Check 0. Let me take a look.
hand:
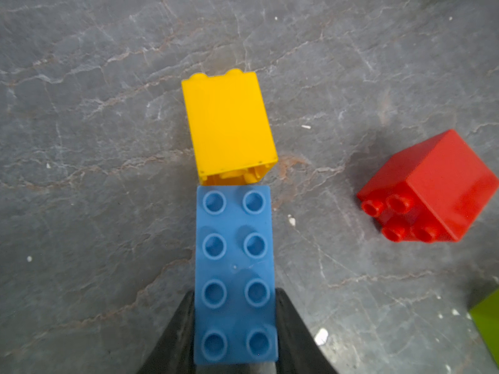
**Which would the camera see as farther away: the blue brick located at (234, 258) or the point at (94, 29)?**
point at (94, 29)

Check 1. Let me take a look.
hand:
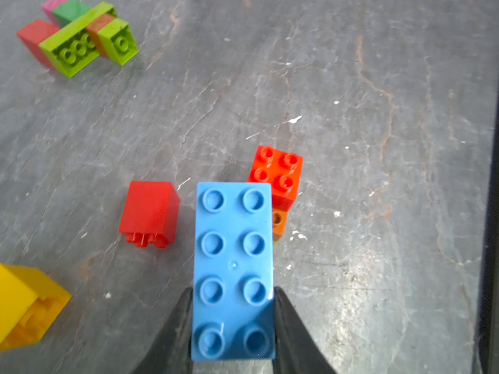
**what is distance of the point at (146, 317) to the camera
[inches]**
5.8

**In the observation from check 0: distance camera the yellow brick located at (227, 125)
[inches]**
3.3

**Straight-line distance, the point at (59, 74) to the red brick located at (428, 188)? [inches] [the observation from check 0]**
7.3

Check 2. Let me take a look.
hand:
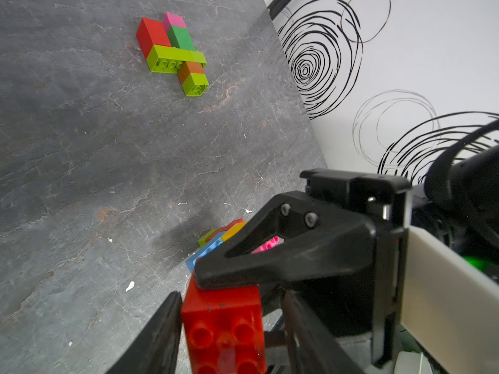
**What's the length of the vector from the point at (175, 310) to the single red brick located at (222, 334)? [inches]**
0.9

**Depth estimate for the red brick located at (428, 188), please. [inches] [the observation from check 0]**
3.8

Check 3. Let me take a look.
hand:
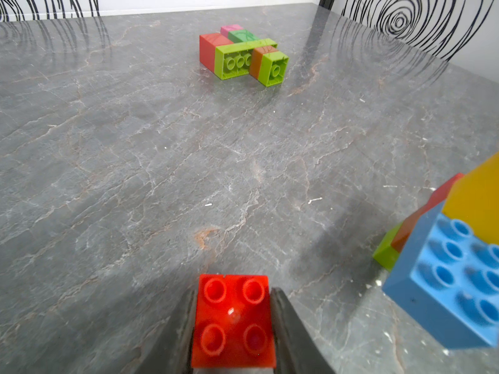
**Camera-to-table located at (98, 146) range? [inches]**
7.0

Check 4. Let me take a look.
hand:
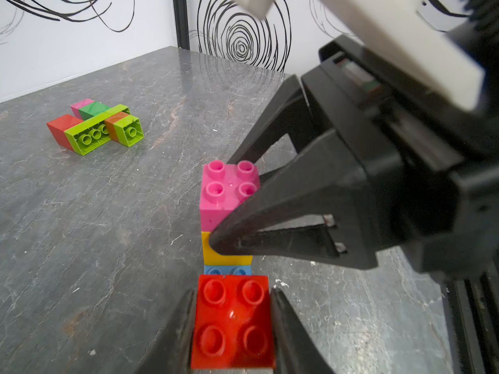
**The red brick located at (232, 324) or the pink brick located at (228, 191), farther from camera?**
pink brick

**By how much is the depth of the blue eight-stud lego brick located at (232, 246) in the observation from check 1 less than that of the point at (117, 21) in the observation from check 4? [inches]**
16.6

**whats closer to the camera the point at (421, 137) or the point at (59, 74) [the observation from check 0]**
point at (59, 74)

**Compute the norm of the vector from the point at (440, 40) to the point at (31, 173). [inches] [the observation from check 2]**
31.8

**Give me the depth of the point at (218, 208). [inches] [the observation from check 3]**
6.4

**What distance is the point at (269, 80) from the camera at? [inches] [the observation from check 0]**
5.0

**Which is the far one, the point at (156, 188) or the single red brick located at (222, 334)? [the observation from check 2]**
point at (156, 188)

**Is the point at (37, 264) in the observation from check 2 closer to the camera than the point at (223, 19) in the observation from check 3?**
yes

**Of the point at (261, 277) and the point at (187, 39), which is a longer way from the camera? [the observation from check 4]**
point at (187, 39)

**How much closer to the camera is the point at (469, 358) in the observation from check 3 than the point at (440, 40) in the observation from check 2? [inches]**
15.7

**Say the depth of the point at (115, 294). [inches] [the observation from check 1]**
5.9

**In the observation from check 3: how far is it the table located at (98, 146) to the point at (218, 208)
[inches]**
4.8

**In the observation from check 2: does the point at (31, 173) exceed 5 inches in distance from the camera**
yes

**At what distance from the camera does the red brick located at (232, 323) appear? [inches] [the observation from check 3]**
3.3

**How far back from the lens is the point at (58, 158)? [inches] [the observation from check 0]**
3.8

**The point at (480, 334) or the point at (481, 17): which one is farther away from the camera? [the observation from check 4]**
point at (480, 334)

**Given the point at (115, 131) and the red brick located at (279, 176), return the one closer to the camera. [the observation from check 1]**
red brick located at (279, 176)

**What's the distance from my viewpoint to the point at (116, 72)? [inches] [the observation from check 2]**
10.9

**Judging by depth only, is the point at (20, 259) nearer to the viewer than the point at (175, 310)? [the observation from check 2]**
no

